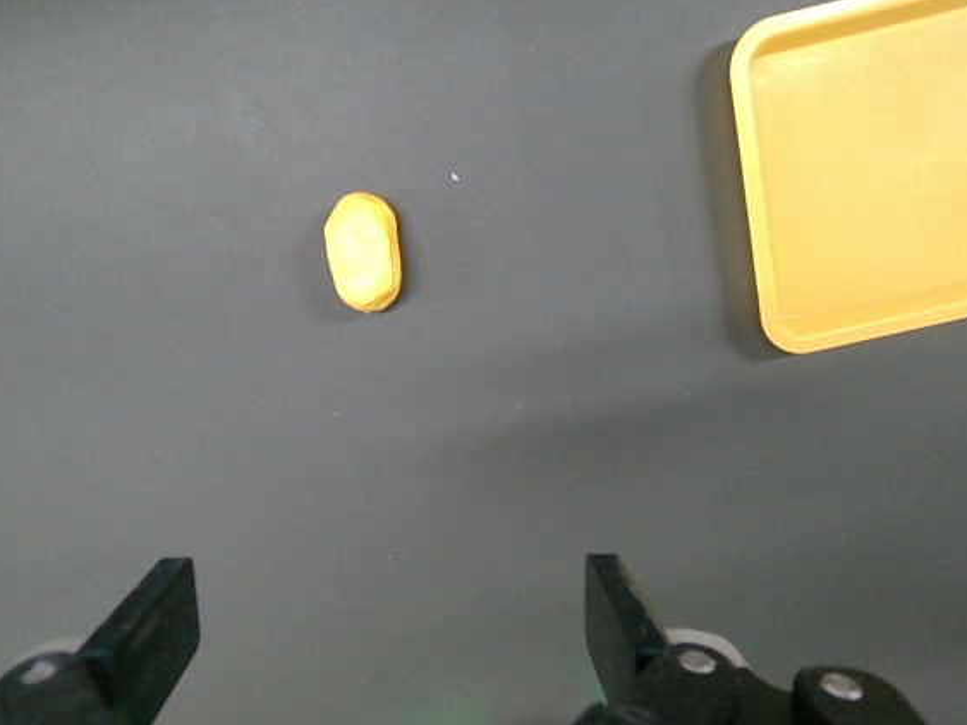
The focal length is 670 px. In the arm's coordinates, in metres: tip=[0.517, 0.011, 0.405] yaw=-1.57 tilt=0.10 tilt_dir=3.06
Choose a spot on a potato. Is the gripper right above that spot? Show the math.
Potato: at (363, 251)
Spot straight below the gripper: (426, 329)
Offset right in the picture: about -0.045 m
Offset up in the picture: about 0.069 m
Picture right, in the arm's axes = (cos(yaw), sin(yaw)) = (cos(-1.57), sin(-1.57)) = (0.001, -1.000)
Picture up, in the arm's axes = (-sin(yaw), cos(yaw)) = (1.000, 0.001)
Move = offset right * picture right + offset up * picture up = -0.045 * (0.001, -1.000) + 0.069 * (1.000, 0.001) = (0.069, 0.045) m
Goal = tip + move = (0.517, 0.011) + (0.069, 0.045) = (0.586, 0.056) m
Length of the move = sqrt(0.069^2 + 0.045^2) = 0.082 m
Lined up (within 0.02 m)? 0.082 >= 0.02, so no
